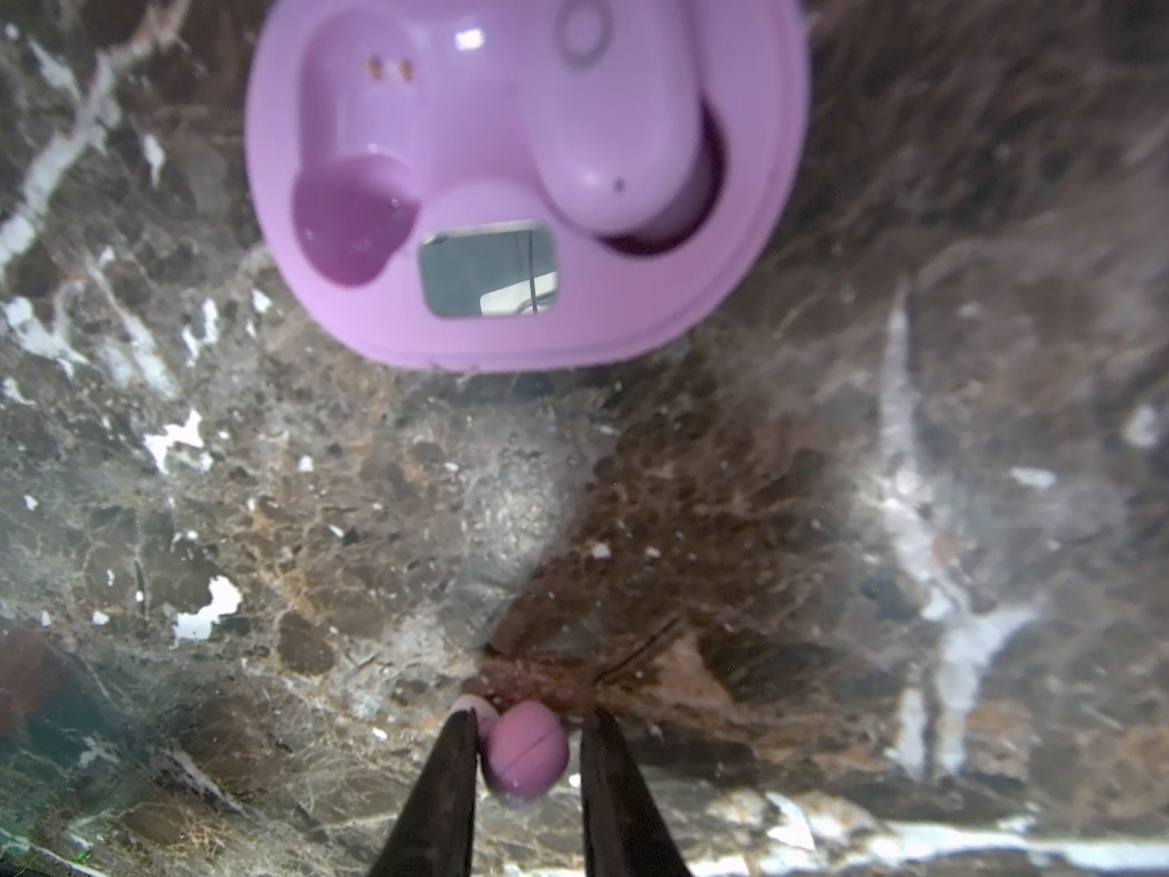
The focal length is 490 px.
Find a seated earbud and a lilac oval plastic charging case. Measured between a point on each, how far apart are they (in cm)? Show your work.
Seated earbud: pixel (619, 152), depth: about 4.3 cm
Lilac oval plastic charging case: pixel (588, 326), depth: about 5.2 cm
Difference in the image plane: about 1.2 cm
Depth difference = 5.2 - 4.3 = 0.9 cm
Straight-line distance = sqrt(difference in the image plane^2 + depth difference^2) = sqrt(1.2^2 + 0.9^2) = 1.5 cm
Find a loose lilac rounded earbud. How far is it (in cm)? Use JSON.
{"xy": [524, 751], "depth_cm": 8.6}
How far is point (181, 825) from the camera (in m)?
0.167
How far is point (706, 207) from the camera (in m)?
0.047
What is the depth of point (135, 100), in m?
0.079
